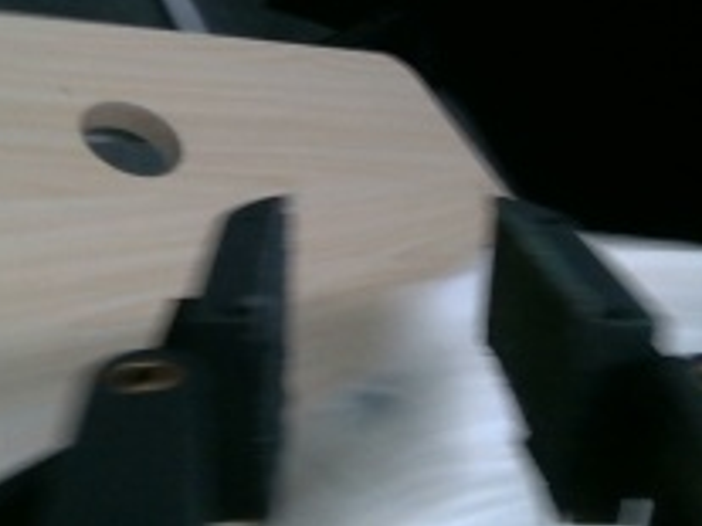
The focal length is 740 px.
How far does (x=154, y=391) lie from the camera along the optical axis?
6.6 centimetres

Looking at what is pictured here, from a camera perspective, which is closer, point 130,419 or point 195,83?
point 130,419

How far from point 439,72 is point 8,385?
1.422 metres

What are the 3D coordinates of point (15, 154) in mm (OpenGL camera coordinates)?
(-143, 46, -304)

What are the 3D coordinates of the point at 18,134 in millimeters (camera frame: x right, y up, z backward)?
(-145, 56, -312)

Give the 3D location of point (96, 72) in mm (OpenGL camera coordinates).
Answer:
(-129, 96, -362)

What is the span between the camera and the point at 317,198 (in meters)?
0.392

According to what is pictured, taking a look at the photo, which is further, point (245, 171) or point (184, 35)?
point (184, 35)

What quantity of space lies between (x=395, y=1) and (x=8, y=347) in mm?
1446

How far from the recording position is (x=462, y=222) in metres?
0.449

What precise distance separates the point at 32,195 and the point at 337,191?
0.165 meters

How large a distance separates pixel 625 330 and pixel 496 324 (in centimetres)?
2.8

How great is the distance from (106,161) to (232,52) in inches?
5.43

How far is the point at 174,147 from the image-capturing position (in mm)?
361

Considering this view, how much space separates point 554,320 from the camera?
0.269ft

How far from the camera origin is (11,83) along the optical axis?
328 mm

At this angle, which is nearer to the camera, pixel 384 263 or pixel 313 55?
pixel 384 263

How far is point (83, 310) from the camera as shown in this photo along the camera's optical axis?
10.87 inches

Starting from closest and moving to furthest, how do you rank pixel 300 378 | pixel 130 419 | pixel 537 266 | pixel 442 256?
pixel 130 419 < pixel 537 266 < pixel 300 378 < pixel 442 256

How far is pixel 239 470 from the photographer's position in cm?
7.9

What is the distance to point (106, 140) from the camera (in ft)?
1.120

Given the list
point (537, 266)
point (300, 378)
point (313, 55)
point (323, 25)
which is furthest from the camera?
point (323, 25)
